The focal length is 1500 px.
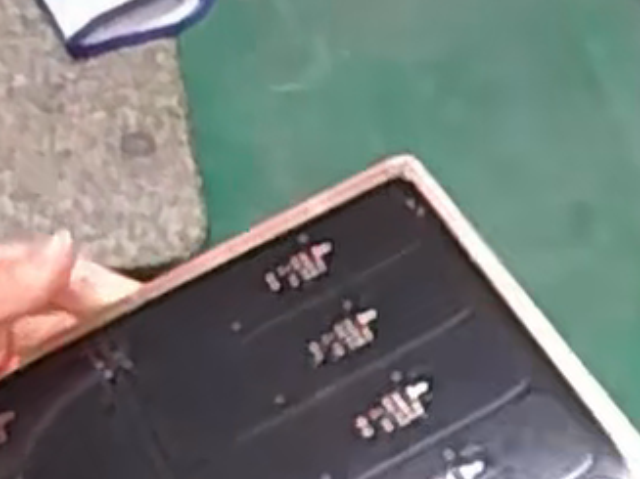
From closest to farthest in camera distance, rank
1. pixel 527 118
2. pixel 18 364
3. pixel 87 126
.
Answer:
1. pixel 18 364
2. pixel 87 126
3. pixel 527 118

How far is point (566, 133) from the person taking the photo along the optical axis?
1.431m

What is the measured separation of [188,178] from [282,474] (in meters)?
0.249

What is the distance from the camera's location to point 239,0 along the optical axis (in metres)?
1.481

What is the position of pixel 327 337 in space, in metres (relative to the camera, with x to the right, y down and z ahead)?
(0.002, 0.031, 0.478)

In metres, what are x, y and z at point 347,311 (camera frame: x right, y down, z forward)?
(0.009, 0.023, 0.484)

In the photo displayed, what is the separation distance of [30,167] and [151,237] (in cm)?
6.8

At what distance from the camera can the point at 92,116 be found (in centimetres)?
69.9

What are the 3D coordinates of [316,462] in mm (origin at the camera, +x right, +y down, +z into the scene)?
(-1, 67, 452)

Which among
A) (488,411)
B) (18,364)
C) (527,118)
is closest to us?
(488,411)

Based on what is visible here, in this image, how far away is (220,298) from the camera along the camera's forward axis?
50.0cm

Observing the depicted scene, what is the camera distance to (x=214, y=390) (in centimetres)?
47.7

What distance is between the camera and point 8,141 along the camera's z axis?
688 millimetres

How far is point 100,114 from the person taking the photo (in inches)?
27.50

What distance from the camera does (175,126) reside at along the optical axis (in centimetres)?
69.4

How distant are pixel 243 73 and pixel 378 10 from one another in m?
0.152

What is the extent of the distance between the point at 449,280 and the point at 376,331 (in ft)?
0.102

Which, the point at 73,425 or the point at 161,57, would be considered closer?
the point at 73,425

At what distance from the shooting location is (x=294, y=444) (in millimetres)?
456

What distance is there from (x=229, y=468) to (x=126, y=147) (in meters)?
0.265

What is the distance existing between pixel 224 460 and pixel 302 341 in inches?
1.86

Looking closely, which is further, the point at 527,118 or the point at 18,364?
the point at 527,118

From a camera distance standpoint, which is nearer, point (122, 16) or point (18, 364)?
point (18, 364)
